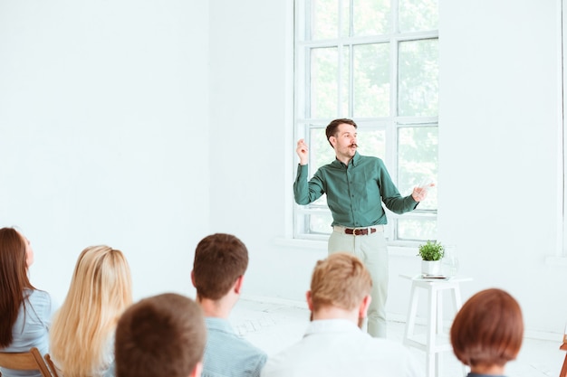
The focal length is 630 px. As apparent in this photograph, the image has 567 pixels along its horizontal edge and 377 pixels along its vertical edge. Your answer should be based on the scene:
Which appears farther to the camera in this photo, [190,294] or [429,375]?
[190,294]

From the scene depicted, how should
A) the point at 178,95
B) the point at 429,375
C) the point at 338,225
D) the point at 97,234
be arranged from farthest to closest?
the point at 178,95
the point at 97,234
the point at 338,225
the point at 429,375

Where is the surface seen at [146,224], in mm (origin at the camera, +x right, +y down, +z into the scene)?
(-1214, 321, 5535)

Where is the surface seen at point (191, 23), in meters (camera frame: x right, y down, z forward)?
(-0.89, -1.61, 6.08)

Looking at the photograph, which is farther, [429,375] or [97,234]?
[97,234]

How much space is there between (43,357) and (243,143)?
13.3 feet

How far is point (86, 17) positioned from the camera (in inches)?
191

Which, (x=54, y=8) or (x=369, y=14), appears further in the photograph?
(x=369, y=14)

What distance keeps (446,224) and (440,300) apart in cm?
153

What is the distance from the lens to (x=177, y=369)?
44.1 inches

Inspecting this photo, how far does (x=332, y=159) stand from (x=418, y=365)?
441 centimetres

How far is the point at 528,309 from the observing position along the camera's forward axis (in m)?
4.81

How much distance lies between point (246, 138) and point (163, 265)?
146cm

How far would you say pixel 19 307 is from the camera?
2.37 meters

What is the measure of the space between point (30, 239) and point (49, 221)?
7.9 inches

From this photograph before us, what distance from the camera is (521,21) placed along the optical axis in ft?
15.7

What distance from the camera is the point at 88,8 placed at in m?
4.88

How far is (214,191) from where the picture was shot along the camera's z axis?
6355 millimetres

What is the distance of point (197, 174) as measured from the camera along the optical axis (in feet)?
20.4

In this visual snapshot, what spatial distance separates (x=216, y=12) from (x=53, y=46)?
2.13 metres

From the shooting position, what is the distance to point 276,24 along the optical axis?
5.96 metres

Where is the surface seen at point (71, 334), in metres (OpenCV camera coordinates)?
(-0.69, 0.47, 2.03)

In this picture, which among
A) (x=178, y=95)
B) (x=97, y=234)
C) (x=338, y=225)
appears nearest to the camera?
(x=338, y=225)
